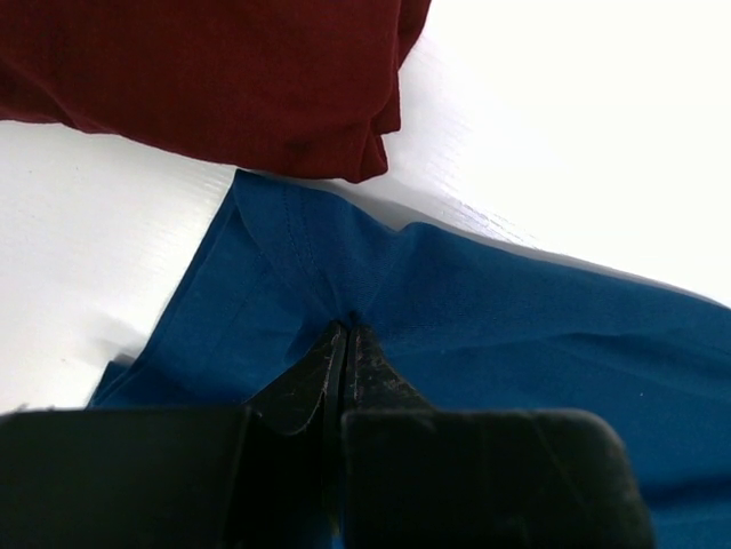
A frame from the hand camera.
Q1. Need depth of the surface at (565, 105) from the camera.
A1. It's roughly 17.9 cm from the lens.

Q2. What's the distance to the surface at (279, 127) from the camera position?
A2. That's 14.5 cm.

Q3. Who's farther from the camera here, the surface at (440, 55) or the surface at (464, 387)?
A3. The surface at (464, 387) is further.

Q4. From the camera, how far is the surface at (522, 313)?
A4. The camera is 19.9 cm from the surface at (522, 313).

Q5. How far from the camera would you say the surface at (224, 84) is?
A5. Its depth is about 14.0 cm.

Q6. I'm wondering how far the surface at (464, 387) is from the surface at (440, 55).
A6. 15.1 cm or so.

